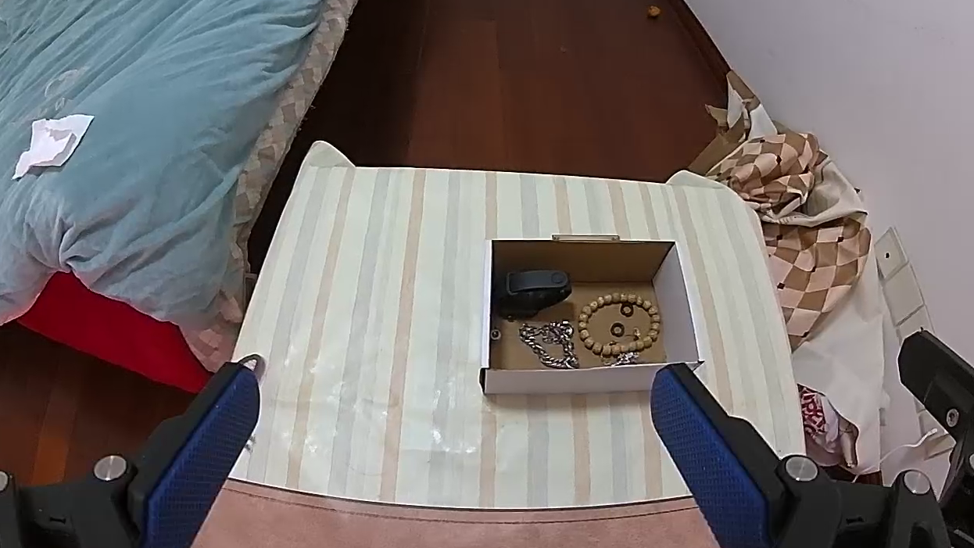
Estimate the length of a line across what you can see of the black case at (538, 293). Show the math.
Actual span ~ 7.0 cm
Edge pixels: (494, 295), (571, 292)
Apparent span = sqrt((571 - 494)**2 + (295 - 292)**2) = 77 px
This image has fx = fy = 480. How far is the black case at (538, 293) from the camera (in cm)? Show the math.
Depth = focal length * actual span / apparent span = 480 * 7.0 / 77 = 43.6 cm
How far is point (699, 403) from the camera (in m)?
0.088
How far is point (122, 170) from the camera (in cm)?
40.8
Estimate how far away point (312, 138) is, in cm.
127.3
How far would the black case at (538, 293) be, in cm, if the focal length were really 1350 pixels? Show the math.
Depth = focal length * actual span / apparent span = 1350 * 7.0 / 77 = 122.7 cm
